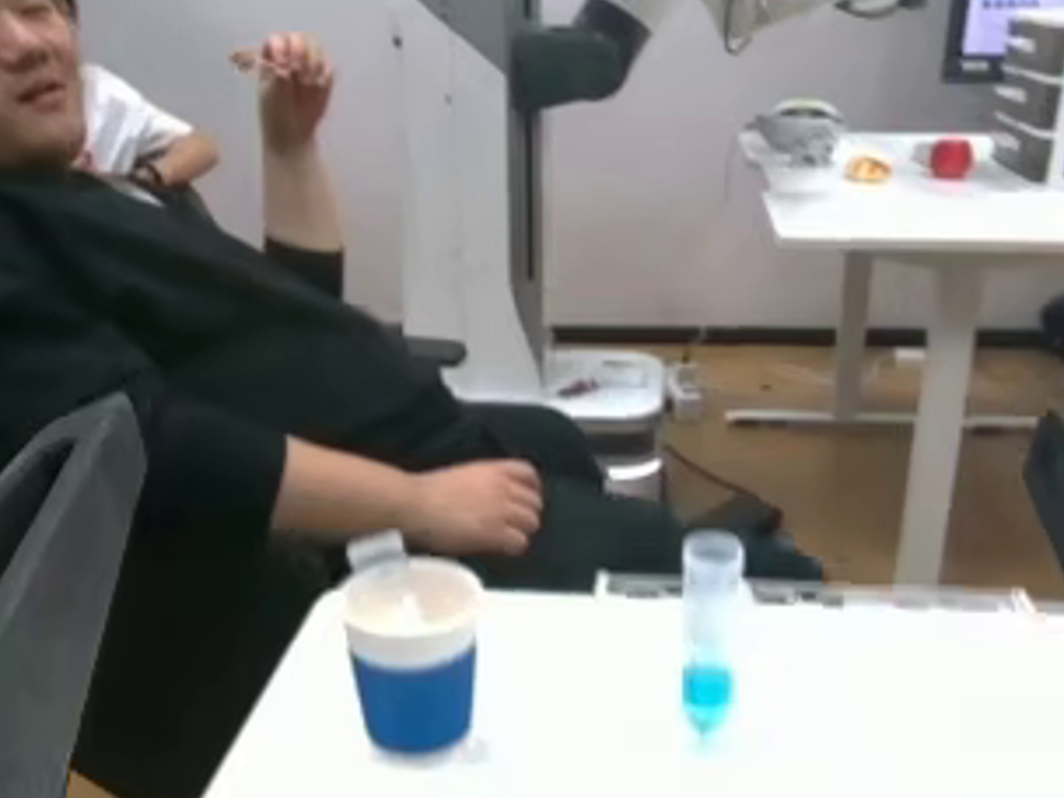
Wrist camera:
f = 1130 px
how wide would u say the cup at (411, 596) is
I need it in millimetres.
63
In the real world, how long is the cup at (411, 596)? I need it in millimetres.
105
